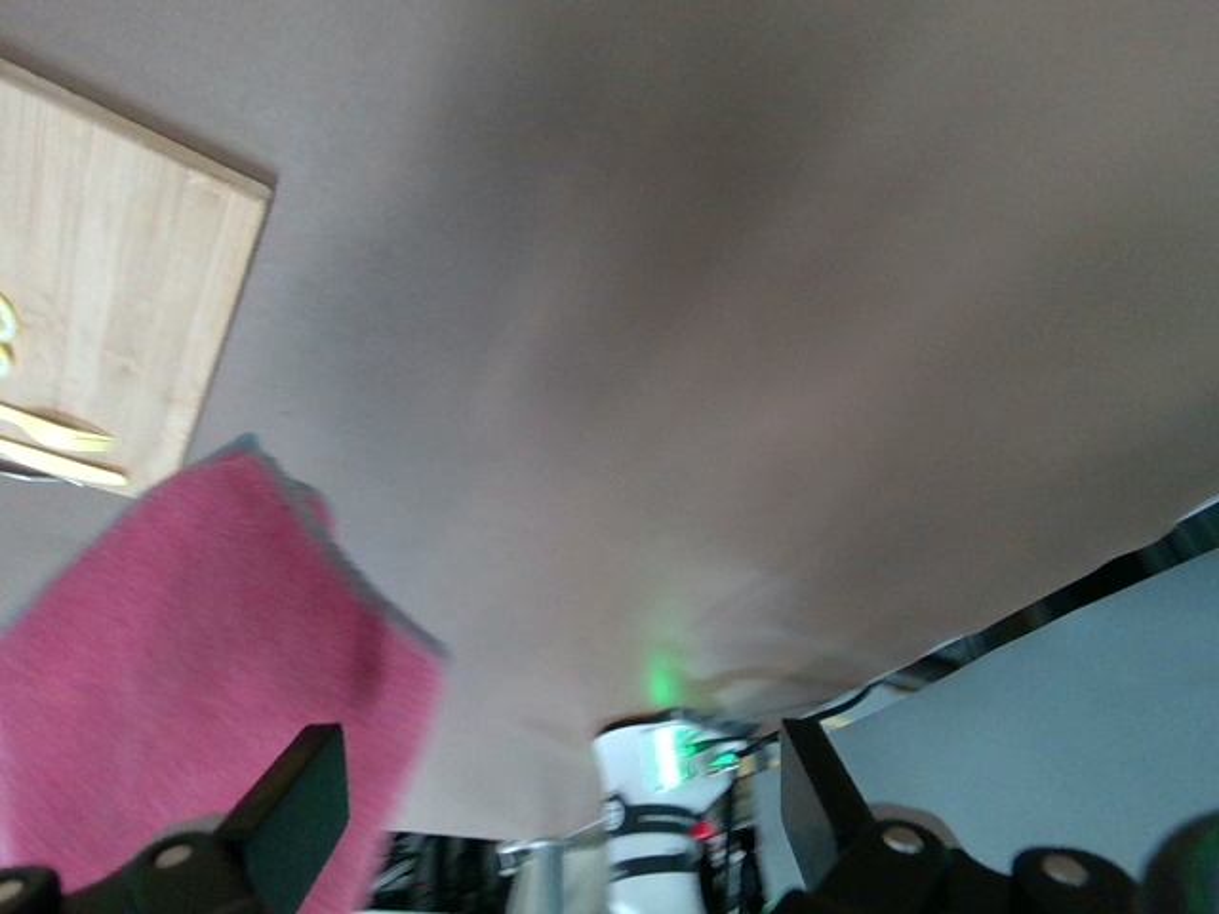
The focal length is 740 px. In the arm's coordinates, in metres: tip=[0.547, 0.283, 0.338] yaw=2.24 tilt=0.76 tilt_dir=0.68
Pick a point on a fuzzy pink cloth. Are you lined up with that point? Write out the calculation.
Fuzzy pink cloth: pixel (214, 627)
Where the gripper would land if lowered straight down: (579, 78)
Gap right in the image ~ -0.098 m
Gap up in the image ~ -0.021 m
Image right, in the arm's axes = (cos(yaw), sin(yaw)) = (cos(2.24), sin(2.24)) = (-0.620, 0.784)
Image up, in the arm's axes = (-sin(yaw), cos(yaw)) = (-0.784, -0.620)
Move = gap right * image right + gap up * image up = -0.098 * (-0.620, 0.784) + (-0.021) * (-0.784, -0.620) = (0.077, -0.064) m
Goal = tip + move = (0.547, 0.283) + (0.077, -0.064) = (0.624, 0.219) m
Distance to move = sqrt(0.077**2 + (-0.064)**2) = 0.100 m
Lined up (within 0.02 m)? 0.100 >= 0.02, so no
